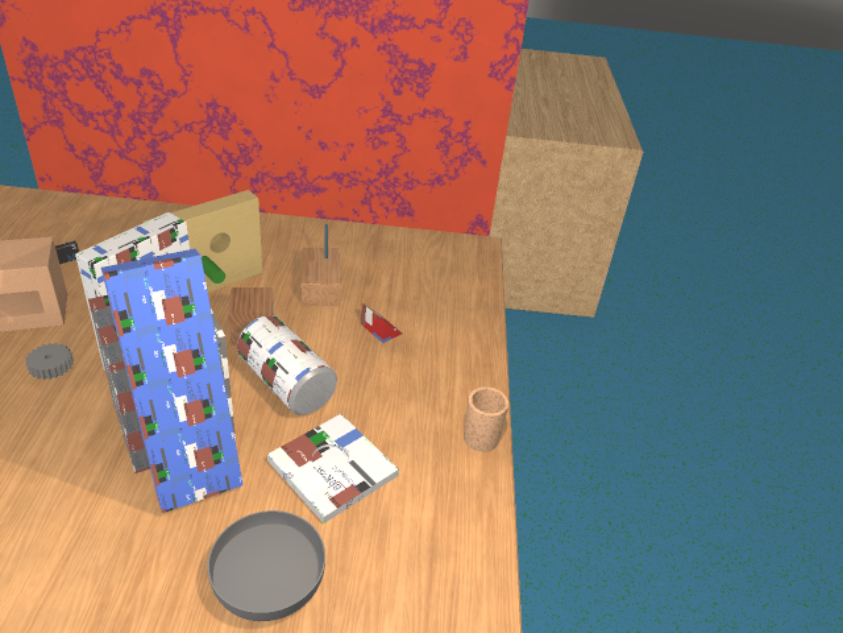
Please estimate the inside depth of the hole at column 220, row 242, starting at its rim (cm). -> roughly 2.4 cm
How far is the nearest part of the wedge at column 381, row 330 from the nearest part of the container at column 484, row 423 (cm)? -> roughly 17.5 cm
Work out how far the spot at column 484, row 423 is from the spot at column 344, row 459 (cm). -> roughly 15.7 cm
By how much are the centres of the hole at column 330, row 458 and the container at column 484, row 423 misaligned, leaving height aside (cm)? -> roughly 17.7 cm
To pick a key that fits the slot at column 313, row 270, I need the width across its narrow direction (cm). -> roughly 1.4 cm
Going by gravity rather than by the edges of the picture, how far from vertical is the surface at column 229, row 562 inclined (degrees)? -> roughly 90°
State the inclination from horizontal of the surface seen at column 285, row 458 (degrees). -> roughly 0°
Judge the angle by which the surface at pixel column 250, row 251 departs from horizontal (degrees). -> roughly 90°
